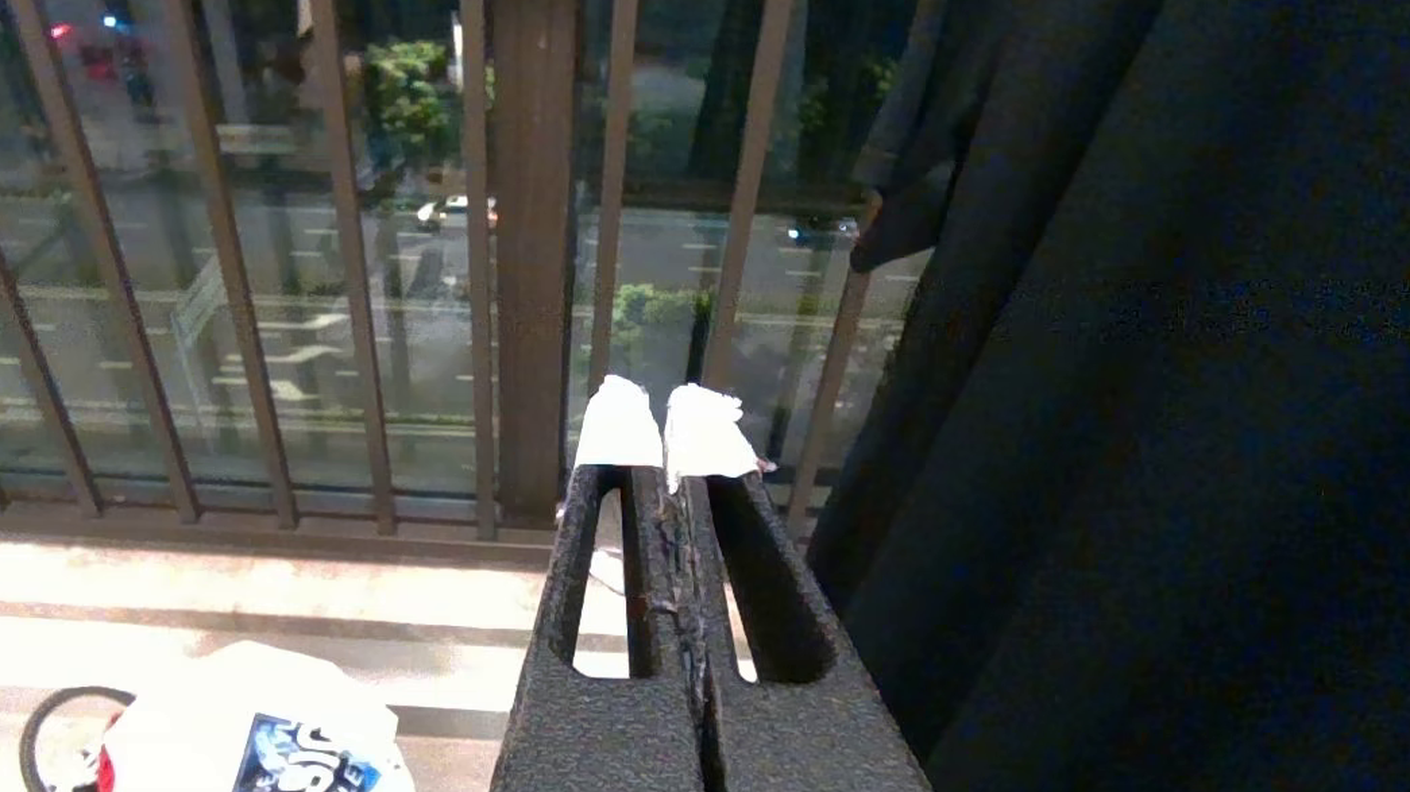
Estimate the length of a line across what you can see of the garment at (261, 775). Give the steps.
Actual size: about 31.8 cm
Edge pixels: (96, 775), (410, 775)
Apparent size = 410 - 96 = 314 px
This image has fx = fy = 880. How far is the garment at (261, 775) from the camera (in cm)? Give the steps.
Depth = focal length * actual size / apparent size = 880 * 31.8 / 314 = 89.1 cm
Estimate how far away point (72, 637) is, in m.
1.173
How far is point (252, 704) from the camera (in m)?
0.857
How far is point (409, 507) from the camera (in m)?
1.146
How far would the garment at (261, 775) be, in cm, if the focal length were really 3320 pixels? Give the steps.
Depth = focal length * actual size / apparent size = 3320 * 31.8 / 314 = 336.2 cm
